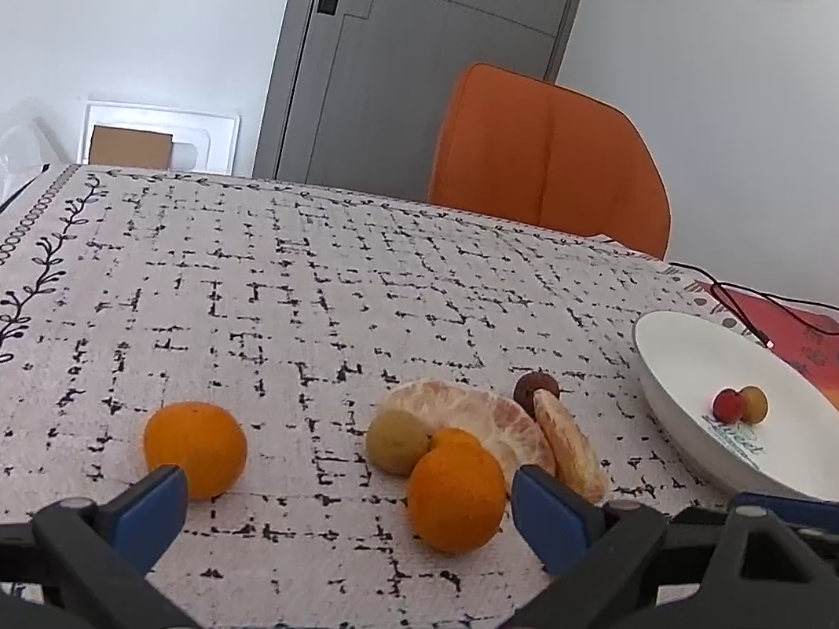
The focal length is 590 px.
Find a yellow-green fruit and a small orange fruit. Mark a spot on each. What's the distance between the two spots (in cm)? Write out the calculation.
Yellow-green fruit: pixel (395, 435), depth ≈ 24.2 cm
Small orange fruit: pixel (199, 439), depth ≈ 19.8 cm
Gap in the image plane ≈ 7.2 cm
Depth gap = 24.2 - 19.8 = 4.4 cm
Straight-line distance = √(gap in the image plane² + depth gap²) = √(7.2² + 4.4²) = 8.4 cm
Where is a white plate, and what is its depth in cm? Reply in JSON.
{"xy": [805, 453], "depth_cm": 32.0}
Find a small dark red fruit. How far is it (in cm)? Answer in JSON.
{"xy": [727, 407], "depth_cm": 33.5}
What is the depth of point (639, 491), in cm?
26.9
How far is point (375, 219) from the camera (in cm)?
50.7
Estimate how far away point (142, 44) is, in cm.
144.0
